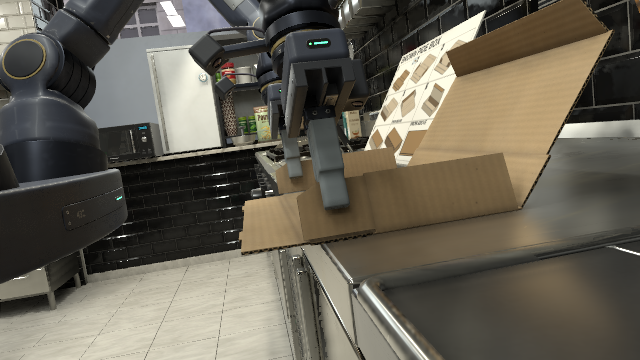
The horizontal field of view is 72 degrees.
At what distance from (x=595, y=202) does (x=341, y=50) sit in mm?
248

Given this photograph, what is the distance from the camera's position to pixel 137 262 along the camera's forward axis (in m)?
3.729

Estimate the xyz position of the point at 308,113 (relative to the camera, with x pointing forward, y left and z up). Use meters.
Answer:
(0.358, 0.009, 0.054)

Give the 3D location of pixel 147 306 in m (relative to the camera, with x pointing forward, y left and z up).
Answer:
(2.909, 1.148, -0.842)

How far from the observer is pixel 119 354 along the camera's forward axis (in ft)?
7.374

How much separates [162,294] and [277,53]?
121.87 inches

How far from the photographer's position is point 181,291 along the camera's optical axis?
10.260ft

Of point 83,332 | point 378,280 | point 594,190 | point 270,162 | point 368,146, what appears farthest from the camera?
point 83,332

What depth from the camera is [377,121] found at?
1.177 meters

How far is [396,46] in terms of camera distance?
211.6 cm

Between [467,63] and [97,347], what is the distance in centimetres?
249.5

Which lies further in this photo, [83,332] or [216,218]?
[216,218]

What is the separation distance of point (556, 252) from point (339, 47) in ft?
0.672

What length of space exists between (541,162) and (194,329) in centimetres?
239.7

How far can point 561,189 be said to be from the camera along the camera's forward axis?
0.441m

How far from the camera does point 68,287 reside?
11.803ft

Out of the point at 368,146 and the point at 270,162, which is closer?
the point at 368,146

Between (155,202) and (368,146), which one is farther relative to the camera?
(155,202)

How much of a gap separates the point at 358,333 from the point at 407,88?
2.832 feet

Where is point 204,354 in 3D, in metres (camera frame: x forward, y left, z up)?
(2.125, 0.562, -0.848)

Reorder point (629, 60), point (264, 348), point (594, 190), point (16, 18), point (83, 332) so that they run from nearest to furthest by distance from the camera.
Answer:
point (594, 190) < point (629, 60) < point (264, 348) < point (83, 332) < point (16, 18)

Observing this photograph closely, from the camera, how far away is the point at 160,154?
374.6 centimetres

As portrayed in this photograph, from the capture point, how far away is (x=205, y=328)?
2.430 metres
